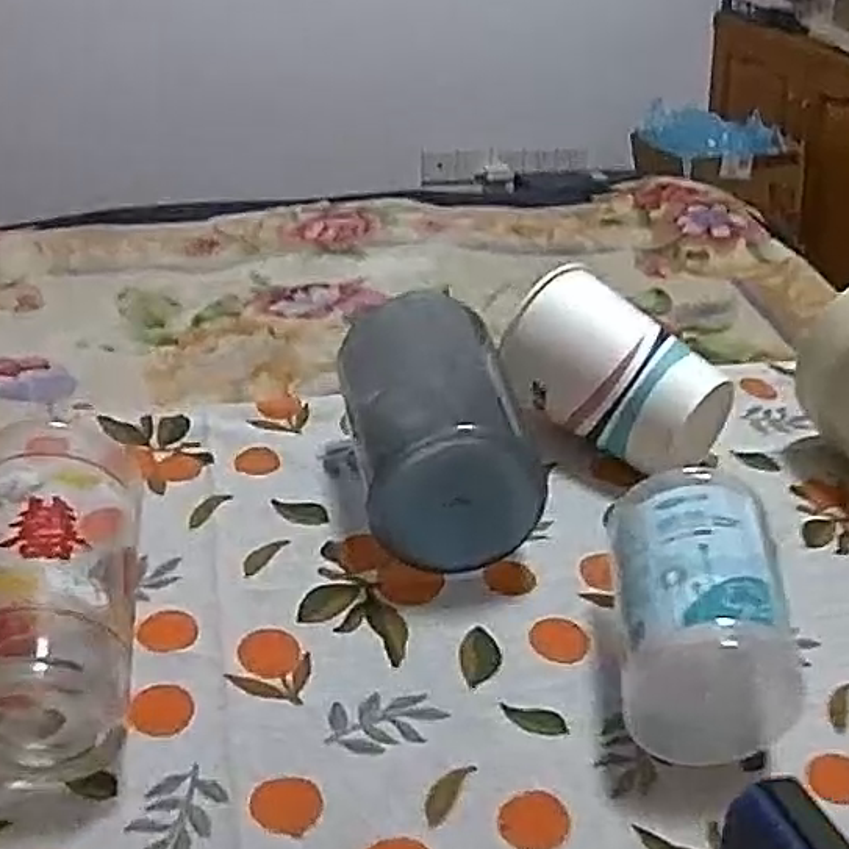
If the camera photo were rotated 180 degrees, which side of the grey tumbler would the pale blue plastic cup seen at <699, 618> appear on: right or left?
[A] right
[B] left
[B] left
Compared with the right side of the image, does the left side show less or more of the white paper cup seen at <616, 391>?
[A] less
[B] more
[A] less
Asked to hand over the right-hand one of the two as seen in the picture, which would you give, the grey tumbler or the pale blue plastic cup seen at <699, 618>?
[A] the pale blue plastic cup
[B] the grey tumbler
[A] the pale blue plastic cup
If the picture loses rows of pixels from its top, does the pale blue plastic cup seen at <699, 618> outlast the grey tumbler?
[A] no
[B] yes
[B] yes
